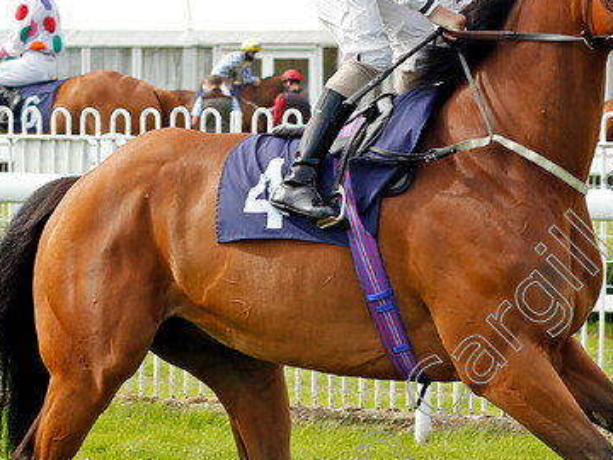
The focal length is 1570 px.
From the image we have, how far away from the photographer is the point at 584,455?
4.03 m

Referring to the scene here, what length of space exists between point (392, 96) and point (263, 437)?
116 centimetres

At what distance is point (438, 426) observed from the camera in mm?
7030

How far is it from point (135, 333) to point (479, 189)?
1160mm

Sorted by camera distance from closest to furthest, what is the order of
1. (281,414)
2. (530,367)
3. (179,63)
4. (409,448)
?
(530,367)
(281,414)
(409,448)
(179,63)

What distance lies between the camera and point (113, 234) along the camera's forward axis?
477 centimetres

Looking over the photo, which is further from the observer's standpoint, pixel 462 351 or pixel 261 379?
pixel 261 379

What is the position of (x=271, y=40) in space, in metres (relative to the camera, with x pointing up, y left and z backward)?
(2.81, 0.51, -23.42)

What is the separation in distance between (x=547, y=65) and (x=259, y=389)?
1.43 meters

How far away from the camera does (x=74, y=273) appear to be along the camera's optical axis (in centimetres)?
480

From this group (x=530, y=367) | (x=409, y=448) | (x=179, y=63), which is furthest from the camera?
(x=179, y=63)

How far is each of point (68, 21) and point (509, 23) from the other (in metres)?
20.4

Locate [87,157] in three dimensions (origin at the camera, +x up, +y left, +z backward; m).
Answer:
(0.39, 1.17, -8.59)

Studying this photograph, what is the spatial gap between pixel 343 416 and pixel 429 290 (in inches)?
119

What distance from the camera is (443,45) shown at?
452cm

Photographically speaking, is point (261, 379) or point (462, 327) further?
point (261, 379)

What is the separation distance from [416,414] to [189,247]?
2.50 m

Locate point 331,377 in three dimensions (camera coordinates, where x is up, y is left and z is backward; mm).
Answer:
(-703, -119, -7537)

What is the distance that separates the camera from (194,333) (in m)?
4.99

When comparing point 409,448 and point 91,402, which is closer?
point 91,402

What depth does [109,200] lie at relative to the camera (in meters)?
4.83

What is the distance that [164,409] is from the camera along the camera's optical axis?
7.56 metres

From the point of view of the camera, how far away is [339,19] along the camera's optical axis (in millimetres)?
4682
